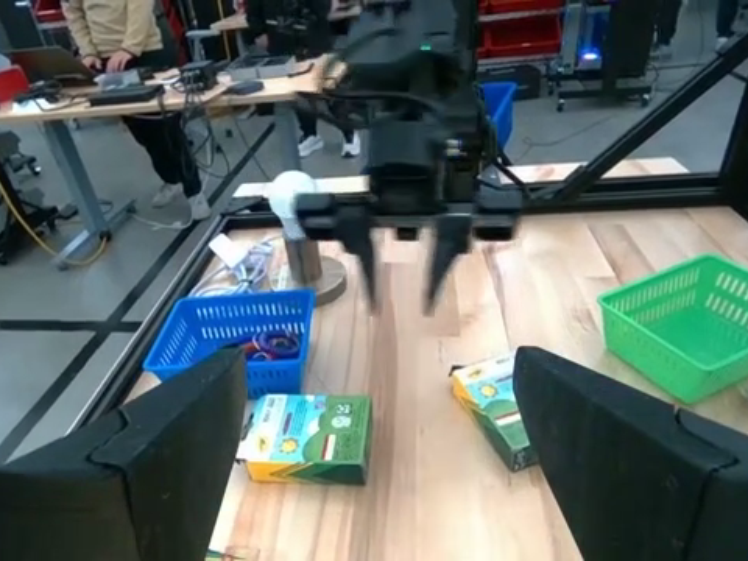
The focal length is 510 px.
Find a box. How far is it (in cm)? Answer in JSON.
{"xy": [306, 443], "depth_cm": 40.7}
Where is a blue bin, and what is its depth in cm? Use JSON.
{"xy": [215, 320], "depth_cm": 56.0}
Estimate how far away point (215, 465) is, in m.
0.09
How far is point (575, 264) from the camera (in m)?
0.61
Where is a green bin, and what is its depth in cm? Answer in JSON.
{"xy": [703, 321], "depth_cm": 50.1}
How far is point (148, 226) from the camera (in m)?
2.83
